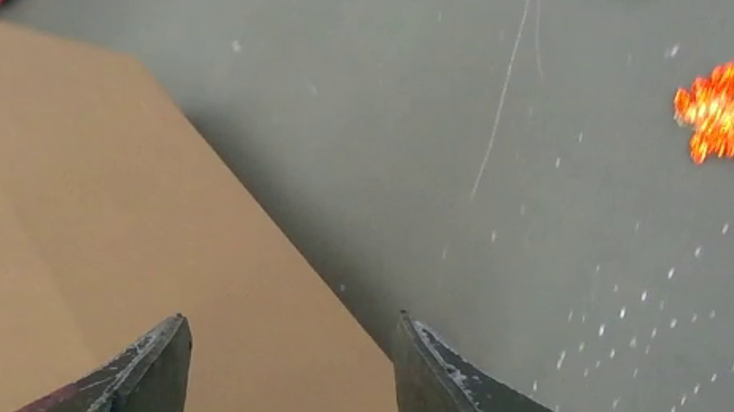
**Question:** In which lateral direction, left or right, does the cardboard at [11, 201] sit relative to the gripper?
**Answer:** I'm going with left.

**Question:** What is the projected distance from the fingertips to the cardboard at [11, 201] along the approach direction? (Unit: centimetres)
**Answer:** That'd be 6.6cm.

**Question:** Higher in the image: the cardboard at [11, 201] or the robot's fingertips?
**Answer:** The cardboard at [11, 201] is higher in the image.

